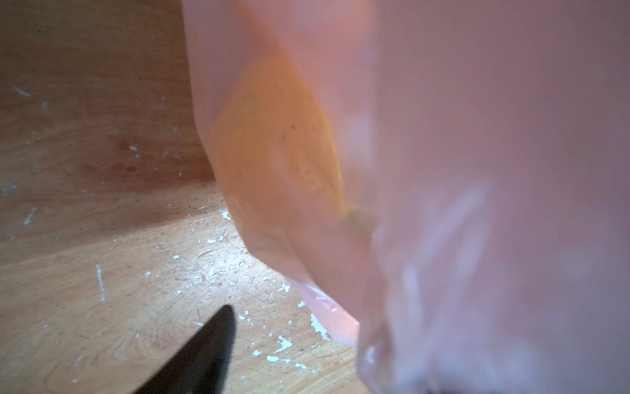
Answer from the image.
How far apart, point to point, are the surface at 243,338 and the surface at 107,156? 14.1 cm
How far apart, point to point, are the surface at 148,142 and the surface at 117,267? 6.8 cm
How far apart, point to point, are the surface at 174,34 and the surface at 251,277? 14.3 cm
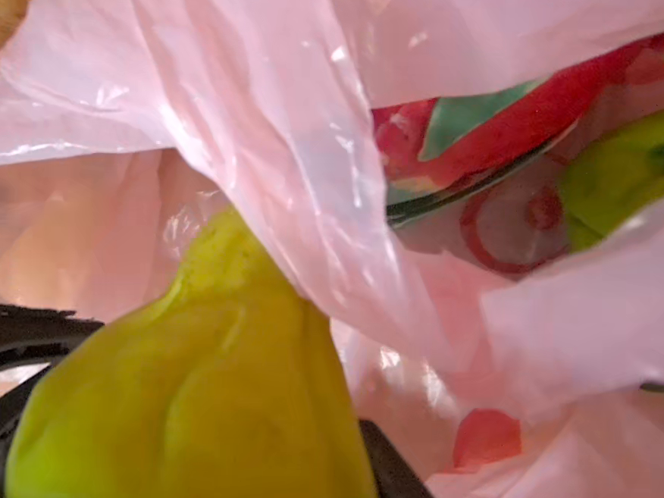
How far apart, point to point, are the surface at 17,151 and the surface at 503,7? 11.9 cm
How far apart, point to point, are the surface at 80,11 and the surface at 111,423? 8.8 cm
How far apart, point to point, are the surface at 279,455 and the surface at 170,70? 6.7 cm
